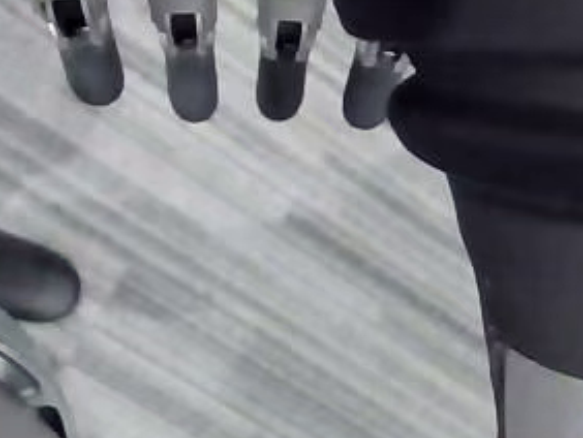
Q: Find the distance between the spot at pixel (335, 261) and the camera.
A: 25.2 inches
B: 12.8 inches
C: 49.8 inches
D: 6.5 inches
A: A
Q: Which one is less deep in the scene, the spot at pixel (3, 246) or the spot at pixel (536, 238)?
A: the spot at pixel (3, 246)
B: the spot at pixel (536, 238)
A: B
Q: how far the spot at pixel (536, 238) from the spot at pixel (581, 408)
A: 1.0 inches
B: 0.5 inches
A: A
Q: Tell me the depth offset from the spot at pixel (559, 339) to the spot at pixel (338, 234).
A: 35.4 inches
B: 55.8 inches
C: 22.5 inches
D: 87.9 inches
A: C
Q: How far is the spot at pixel (540, 428) from where the picture was taken?
A: 9.7 inches
B: 5.6 inches
C: 3.2 inches
D: 16.9 inches
A: C
